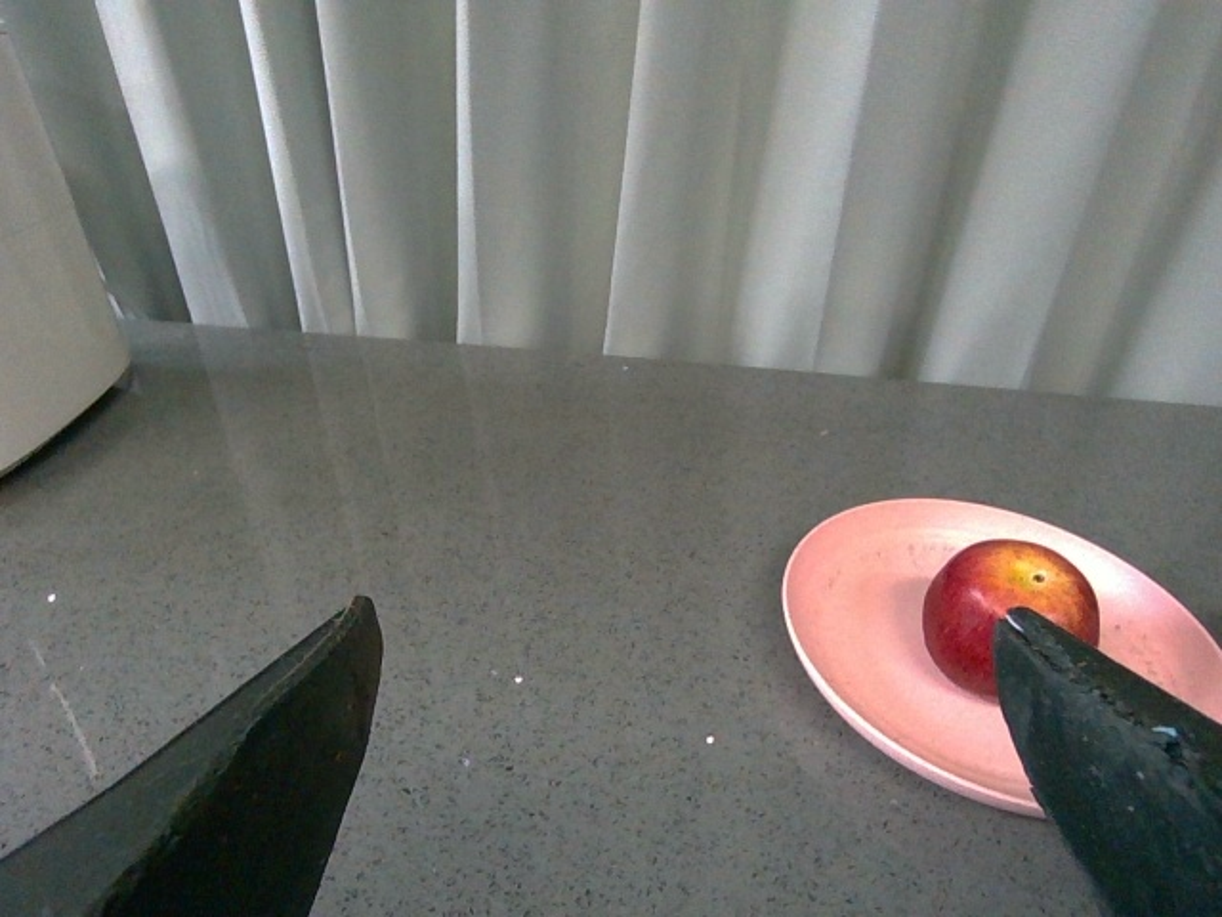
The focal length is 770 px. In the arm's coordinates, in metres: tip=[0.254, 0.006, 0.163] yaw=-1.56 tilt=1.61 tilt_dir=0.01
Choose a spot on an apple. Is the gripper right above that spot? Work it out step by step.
Apple: pixel (999, 574)
Where the gripper would land: below the picture
Gap right in the picture: about 0.186 m
Gap up in the picture: about 0.224 m
Picture right, in the arm's axes = (cos(yaw), sin(yaw)) = (cos(-1.56), sin(-1.56)) = (0.011, -1.000)
Picture up, in the arm's axes = (-sin(yaw), cos(yaw)) = (1.000, 0.011)
Move = gap right * picture right + gap up * picture up = 0.186 * (0.011, -1.000) + 0.224 * (1.000, 0.011) = (0.226, -0.184) m
Target = tip + move = (0.254, 0.006) + (0.226, -0.184) = (0.480, -0.178) m
Distance to move = sqrt(0.226^2 + (-0.184)^2) = 0.291 m
Lined up (within 0.02 m)? 0.291 >= 0.02, so no
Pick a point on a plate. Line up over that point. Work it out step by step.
Plate: pixel (860, 574)
Where the gripper would land: below the picture
Gap right in the picture: about 0.153 m
Gap up in the picture: about 0.307 m
Picture right, in the arm's axes = (cos(yaw), sin(yaw)) = (cos(-1.56), sin(-1.56)) = (0.011, -1.000)
Picture up, in the arm's axes = (-sin(yaw), cos(yaw)) = (1.000, 0.011)
Move = gap right * picture right + gap up * picture up = 0.153 * (0.011, -1.000) + 0.307 * (1.000, 0.011) = (0.309, -0.150) m
Target = tip + move = (0.254, 0.006) + (0.309, -0.150) = (0.563, -0.144) m
Distance to move = sqrt(0.309^2 + (-0.150)^2) = 0.343 m
Lined up before moving (within 0.02 m)? 0.343 >= 0.02, so no
